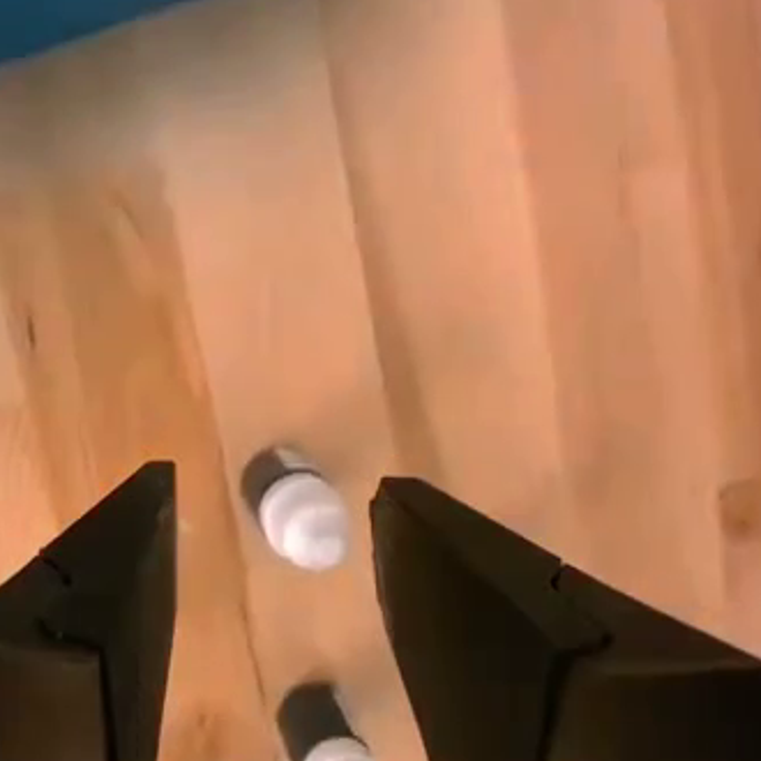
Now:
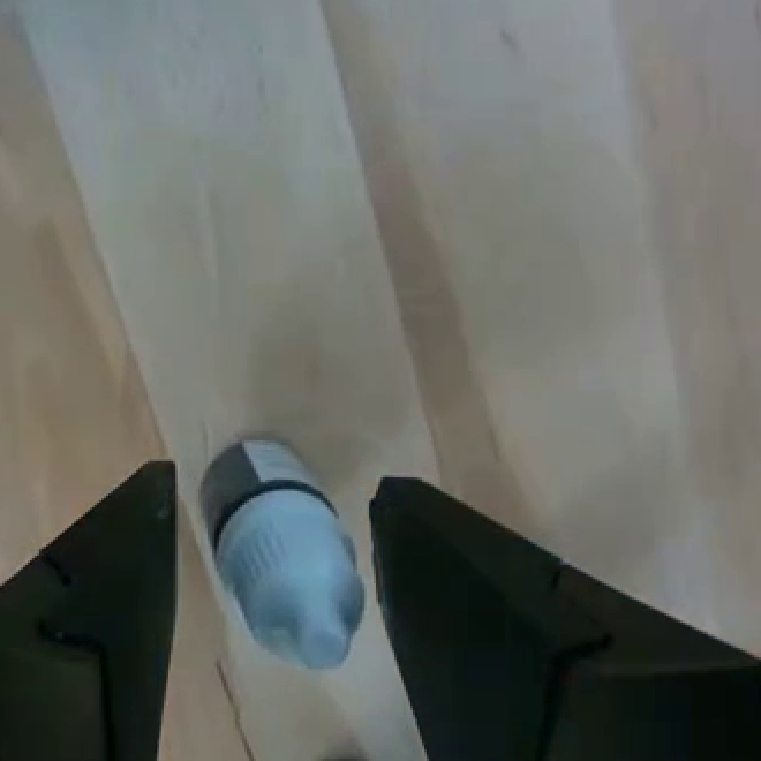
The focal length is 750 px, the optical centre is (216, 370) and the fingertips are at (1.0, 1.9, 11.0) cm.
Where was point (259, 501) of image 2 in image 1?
[292, 475]
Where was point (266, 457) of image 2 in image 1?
[290, 455]
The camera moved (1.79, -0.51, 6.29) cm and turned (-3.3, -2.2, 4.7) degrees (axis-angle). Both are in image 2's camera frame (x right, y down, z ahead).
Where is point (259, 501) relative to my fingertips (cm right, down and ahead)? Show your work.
In image 1: (292, 475)
Lens distortion: small
Corrected for the turn = (292, 475) rotated by (3.3, 2.2, -4.7) degrees = (327, 424)
Parallax in y = 424 - 501 = -77 px
Pixels from centre = 424 - 370 = 54 px
Depth = (focal length * move down - pixels from centre * move ahead) / parallax = (750 * (-0.51) - 54 * 6.29) / (-77) = (-382.5 - 339.66) / (-77) = -722.16 / (-77) = 9.4 cm
Right of the camera = (x - centre x) * depth / focal length = (259 - 216) * 9.4 / 750 = 0.5 cm
Down from the camera = (y - centre y) * depth / focal length = (501 - 370) * 9.4 / 750 = 1.6 cm
From the fingertips = (right, down, depth) - fingertips = (0.5, 1.6, 9.4) - (1.0, 1.9, 11.0) = (-0.5, -0.3, -1.6) cm
Is that point where the fingertips would close? yes
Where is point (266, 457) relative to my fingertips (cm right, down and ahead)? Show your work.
In image 1: (290, 455)
Lens distortion: small
Corrected for the turn = (290, 455) rotated by (3.3, 2.2, -4.7) degrees = (324, 404)
Parallax in x = 324 - 266 = 58 px
Pixels from centre = 324 - 216 = 108 px
Depth = (focal length * move right - pixels from centre * move ahead) / parallax = (750 * 1.79 - 108 * 6.29) / 58 = (1342.5 - 679.32) / 58 = 663.18 / 58 = 11.4 cm
Right of the camera = (x - centre x) * depth / focal length = (266 - 216) * 11.4 / 750 = 0.8 cm
Down from the camera = (y - centre y) * depth / focal length = (457 - 370) * 11.4 / 750 = 1.3 cm
From the fingertips = (right, down, depth) - fingertips = (0.8, 1.3, 11.4) - (1.0, 1.9, 11.0) = (-0.2, -0.6, 0.4) cm
Is that point where the fingertips would close? maybe
